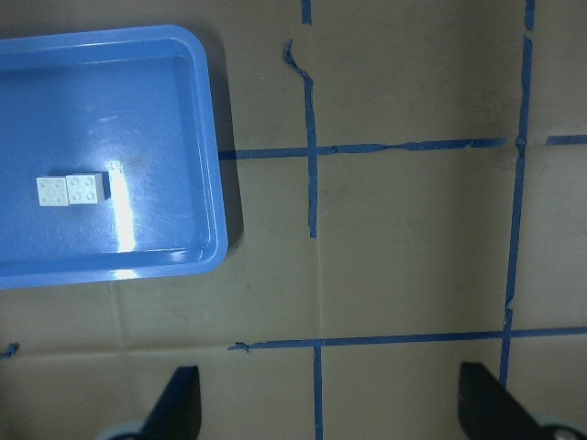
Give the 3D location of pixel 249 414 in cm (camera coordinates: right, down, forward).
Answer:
(-6.0, 25.4, 55.5)

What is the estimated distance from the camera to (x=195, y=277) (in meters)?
0.512

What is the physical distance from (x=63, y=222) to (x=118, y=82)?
175mm

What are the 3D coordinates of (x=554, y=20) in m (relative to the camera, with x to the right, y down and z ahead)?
(0.275, -0.212, 0.449)

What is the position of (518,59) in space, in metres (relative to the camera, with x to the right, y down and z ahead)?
(0.240, -0.174, 0.458)

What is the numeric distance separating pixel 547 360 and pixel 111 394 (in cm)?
55.8

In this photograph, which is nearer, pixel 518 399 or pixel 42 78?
pixel 42 78

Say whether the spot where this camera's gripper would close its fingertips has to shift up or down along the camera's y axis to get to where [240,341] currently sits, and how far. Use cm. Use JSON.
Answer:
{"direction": "down", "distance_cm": 9.4}

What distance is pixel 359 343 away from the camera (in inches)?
20.95

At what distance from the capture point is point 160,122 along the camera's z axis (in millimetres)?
471

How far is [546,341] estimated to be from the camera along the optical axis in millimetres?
533

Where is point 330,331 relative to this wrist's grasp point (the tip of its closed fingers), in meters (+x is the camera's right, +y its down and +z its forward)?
(0.032, 0.080, 0.368)

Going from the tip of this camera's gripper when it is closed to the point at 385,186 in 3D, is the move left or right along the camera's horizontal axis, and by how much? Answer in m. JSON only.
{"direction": "right", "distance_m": 0.091}

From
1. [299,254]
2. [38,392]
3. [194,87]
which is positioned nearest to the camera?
[194,87]

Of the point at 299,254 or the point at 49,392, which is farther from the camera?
the point at 49,392

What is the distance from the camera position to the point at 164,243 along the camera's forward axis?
502mm

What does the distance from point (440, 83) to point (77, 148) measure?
1.339ft

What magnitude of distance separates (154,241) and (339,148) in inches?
9.49

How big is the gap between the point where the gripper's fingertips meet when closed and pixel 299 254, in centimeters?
34.6

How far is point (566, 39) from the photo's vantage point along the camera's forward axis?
0.453 m

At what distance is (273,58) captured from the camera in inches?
17.97

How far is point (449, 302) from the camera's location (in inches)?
20.49

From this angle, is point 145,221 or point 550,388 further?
point 550,388

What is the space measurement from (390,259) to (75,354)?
16.09 inches

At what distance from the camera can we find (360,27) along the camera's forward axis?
0.450m

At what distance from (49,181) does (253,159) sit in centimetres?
22.4

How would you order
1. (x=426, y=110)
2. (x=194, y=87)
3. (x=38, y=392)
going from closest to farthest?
(x=194, y=87) < (x=426, y=110) < (x=38, y=392)
